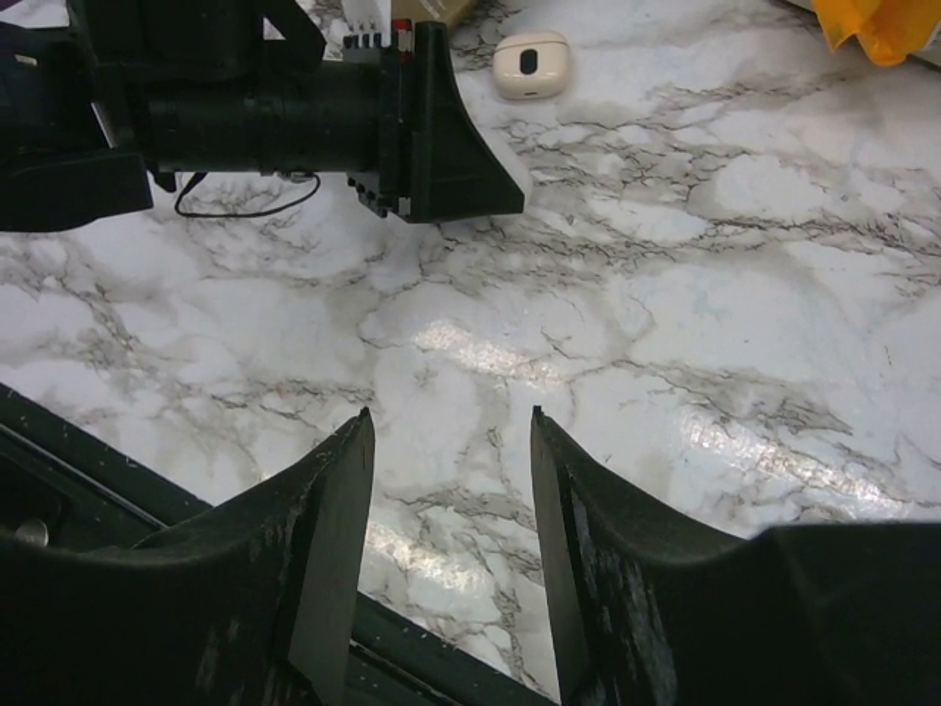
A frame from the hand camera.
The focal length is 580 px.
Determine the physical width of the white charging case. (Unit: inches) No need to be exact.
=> 2
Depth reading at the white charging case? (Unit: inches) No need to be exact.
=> 15
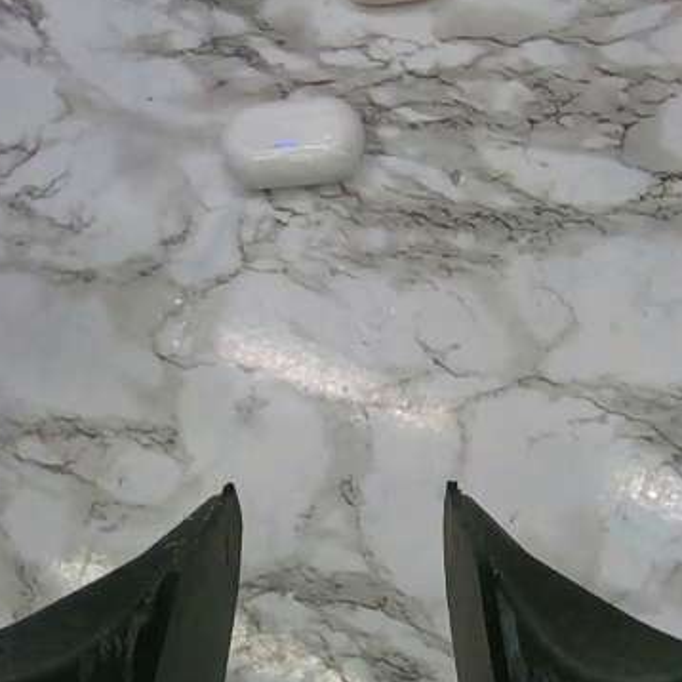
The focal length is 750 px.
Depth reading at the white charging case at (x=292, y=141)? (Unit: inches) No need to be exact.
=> 14
